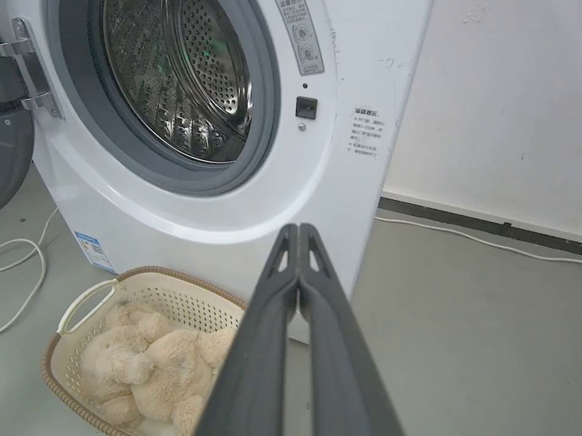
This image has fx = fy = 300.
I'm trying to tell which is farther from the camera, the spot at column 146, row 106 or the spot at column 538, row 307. the spot at column 538, row 307
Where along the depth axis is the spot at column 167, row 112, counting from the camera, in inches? 23.2 inches
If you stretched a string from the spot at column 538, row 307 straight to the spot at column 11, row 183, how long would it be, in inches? 43.5 inches
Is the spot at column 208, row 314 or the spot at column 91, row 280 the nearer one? the spot at column 208, row 314
